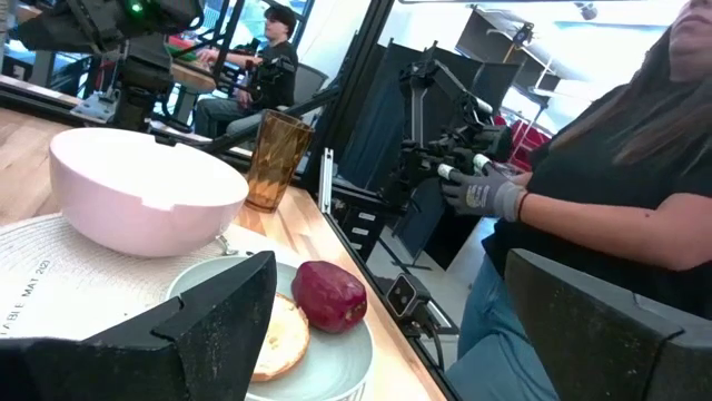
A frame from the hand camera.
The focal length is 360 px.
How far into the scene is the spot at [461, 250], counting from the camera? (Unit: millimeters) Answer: Close to 3369 mm.
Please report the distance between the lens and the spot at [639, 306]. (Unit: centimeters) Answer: Looks like 6.8 cm.
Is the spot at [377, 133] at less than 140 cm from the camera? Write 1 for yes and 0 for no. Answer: 0
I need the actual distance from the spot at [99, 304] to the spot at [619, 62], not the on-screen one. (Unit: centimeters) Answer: Around 458.5 cm.
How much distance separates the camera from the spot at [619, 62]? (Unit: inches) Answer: 140.9 in, roughly.
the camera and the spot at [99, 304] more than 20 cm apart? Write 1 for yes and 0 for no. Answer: 1
